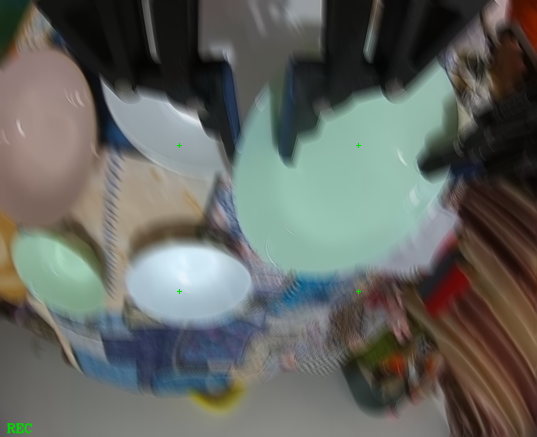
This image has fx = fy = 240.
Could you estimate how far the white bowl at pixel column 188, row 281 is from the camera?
11.5 inches or so.
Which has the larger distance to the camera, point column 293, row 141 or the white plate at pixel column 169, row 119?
The white plate at pixel column 169, row 119 lies farther out.
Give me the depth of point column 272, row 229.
Close to 6.2 inches.
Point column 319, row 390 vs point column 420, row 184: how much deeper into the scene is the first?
Estimated 43.7 inches.
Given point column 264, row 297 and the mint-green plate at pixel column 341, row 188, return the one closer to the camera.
It looks like the mint-green plate at pixel column 341, row 188 is nearer.
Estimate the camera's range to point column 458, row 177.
Point column 458, row 177 sits about 6.2 inches away.
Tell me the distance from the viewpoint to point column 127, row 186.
It's about 7.6 inches away.
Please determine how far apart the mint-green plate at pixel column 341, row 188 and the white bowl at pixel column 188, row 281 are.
That's roughly 9.1 inches.
